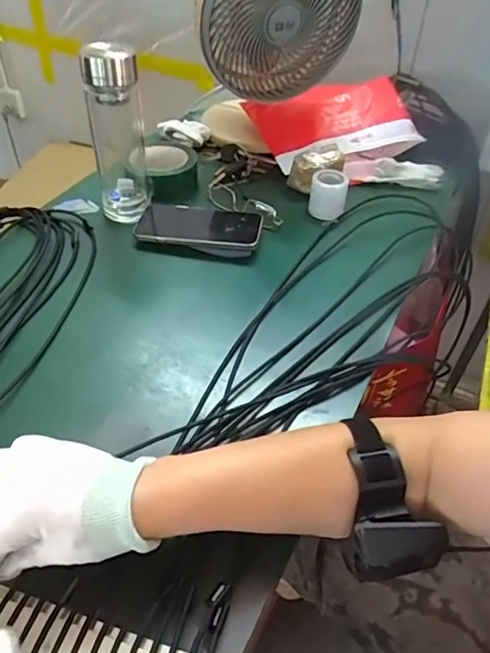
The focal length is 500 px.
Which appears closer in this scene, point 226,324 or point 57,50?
point 226,324

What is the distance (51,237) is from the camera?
0.646m

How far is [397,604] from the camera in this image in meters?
0.395

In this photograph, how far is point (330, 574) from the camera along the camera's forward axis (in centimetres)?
45.0

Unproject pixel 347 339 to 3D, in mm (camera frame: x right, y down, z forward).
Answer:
(112, 14, 550)

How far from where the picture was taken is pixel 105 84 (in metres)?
0.568

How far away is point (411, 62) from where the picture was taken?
101.2cm

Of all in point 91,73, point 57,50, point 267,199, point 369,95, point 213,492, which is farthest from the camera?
point 57,50

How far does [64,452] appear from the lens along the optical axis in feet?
1.169

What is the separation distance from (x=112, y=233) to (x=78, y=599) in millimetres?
445

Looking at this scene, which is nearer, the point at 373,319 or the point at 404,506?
the point at 404,506

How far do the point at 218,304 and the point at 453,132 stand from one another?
59.8 centimetres

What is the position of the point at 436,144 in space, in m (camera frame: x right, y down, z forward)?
(0.328, -0.311, 0.860)

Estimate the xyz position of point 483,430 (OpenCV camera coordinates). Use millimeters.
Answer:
(161, 70, 341)

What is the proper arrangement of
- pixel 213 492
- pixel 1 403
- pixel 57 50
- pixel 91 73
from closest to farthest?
1. pixel 213 492
2. pixel 1 403
3. pixel 91 73
4. pixel 57 50

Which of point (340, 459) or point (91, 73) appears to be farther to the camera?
point (91, 73)

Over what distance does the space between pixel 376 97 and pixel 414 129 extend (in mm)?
85

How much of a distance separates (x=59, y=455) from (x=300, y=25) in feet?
2.133

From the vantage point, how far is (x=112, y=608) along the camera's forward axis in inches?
13.45

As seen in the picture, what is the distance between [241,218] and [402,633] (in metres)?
0.481

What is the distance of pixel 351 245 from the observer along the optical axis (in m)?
0.650

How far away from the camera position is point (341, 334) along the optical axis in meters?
0.558

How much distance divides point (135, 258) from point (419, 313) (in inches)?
20.74
